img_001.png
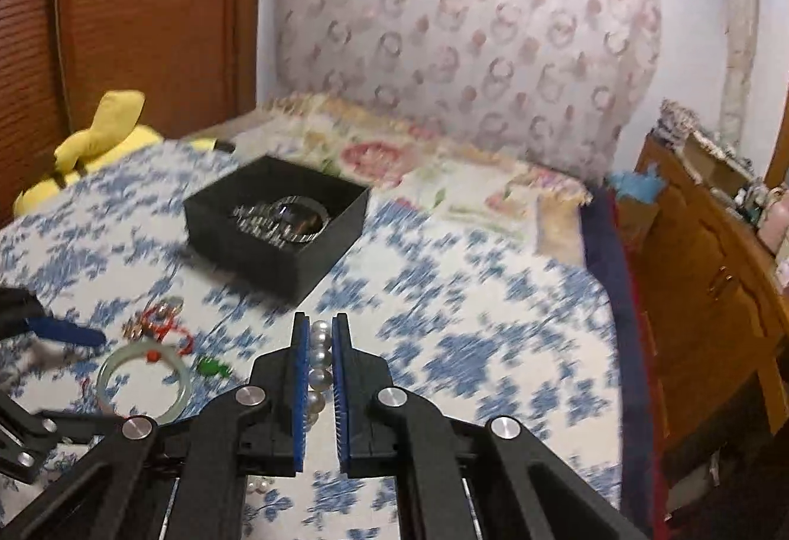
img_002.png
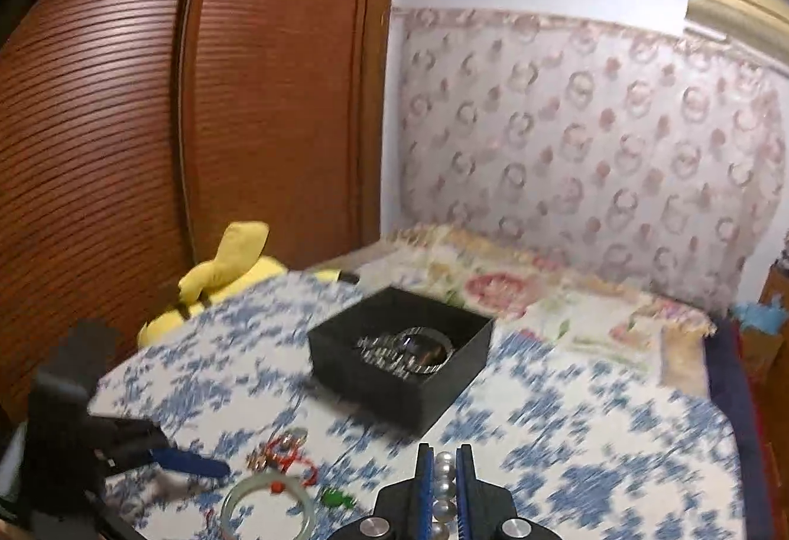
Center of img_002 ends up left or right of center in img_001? left
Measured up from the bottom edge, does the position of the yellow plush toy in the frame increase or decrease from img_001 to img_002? decrease
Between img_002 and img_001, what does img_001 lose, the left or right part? left
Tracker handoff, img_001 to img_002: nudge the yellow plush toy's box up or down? down
